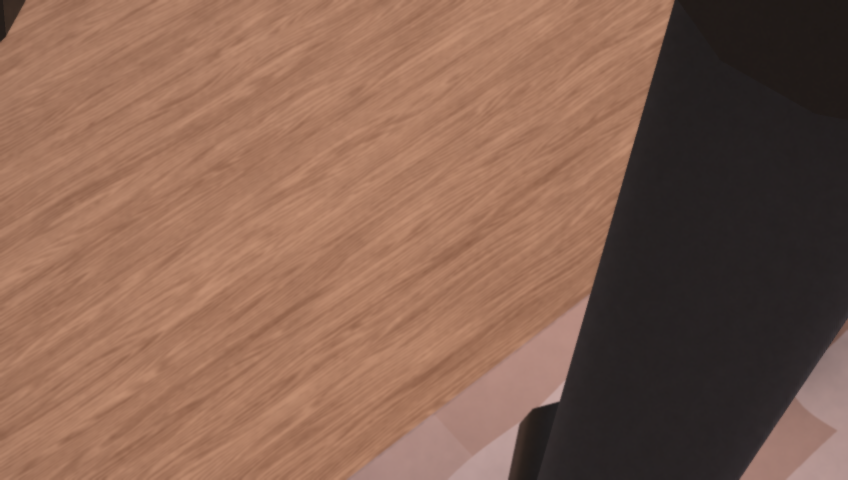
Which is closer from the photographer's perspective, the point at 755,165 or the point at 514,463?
the point at 755,165

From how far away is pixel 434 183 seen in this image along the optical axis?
1.563m

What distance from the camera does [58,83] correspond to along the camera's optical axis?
5.394 feet

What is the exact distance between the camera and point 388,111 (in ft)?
5.329

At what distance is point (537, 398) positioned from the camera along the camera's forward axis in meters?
0.695

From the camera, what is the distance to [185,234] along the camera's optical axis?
151.8cm

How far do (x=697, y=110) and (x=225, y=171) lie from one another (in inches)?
53.08

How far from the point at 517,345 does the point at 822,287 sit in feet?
3.796

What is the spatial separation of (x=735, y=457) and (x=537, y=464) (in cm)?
17.1

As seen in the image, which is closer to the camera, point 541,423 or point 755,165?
point 755,165

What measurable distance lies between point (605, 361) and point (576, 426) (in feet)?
0.176

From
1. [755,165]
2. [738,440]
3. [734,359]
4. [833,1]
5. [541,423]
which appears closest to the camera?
[833,1]

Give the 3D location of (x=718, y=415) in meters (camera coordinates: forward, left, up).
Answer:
(0.351, -0.084, -0.050)

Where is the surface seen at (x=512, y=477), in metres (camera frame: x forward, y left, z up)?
(0.565, -0.041, -0.110)

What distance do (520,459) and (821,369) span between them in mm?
237

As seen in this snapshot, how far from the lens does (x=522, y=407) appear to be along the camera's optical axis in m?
0.692

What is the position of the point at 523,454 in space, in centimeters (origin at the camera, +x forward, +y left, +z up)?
(55.8, -4.5, -9.8)

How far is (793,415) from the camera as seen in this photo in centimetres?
69.1

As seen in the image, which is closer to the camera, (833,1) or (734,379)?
(833,1)

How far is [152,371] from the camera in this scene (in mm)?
1418

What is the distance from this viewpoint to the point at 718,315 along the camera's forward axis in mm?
305

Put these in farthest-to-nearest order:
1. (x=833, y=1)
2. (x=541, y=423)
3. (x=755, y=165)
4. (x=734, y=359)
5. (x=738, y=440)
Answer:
(x=541, y=423)
(x=738, y=440)
(x=734, y=359)
(x=755, y=165)
(x=833, y=1)

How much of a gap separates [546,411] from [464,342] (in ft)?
2.892
